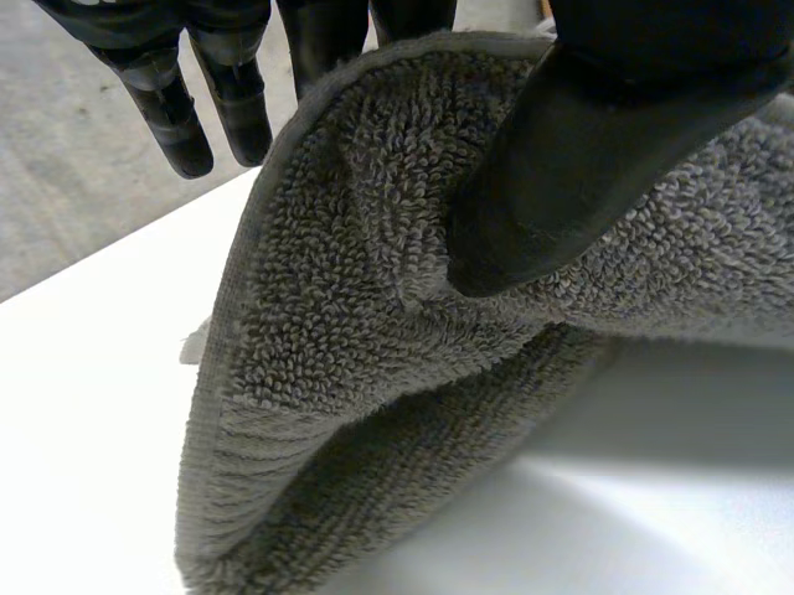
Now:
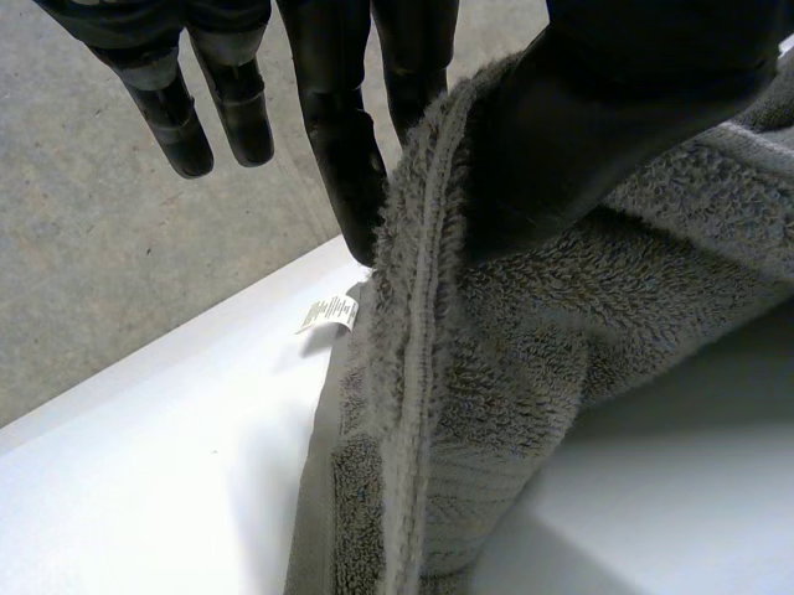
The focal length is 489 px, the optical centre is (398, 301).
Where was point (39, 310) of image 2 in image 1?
out of view
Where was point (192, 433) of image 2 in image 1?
out of view
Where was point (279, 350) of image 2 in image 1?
out of view
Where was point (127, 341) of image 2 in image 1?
out of view
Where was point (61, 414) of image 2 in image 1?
out of view
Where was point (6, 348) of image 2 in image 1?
out of view
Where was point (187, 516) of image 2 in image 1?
out of view
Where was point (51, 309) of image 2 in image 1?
out of view
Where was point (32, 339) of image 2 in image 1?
out of view
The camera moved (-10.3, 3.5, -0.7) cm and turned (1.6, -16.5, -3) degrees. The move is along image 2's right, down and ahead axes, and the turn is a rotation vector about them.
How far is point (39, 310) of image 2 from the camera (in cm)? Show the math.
Match in image 1: out of view, so can't triangulate
Depth ≈ 55.4 cm
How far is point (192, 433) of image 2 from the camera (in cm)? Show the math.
Match in image 1: out of view, so can't triangulate
Depth ≈ 38.8 cm
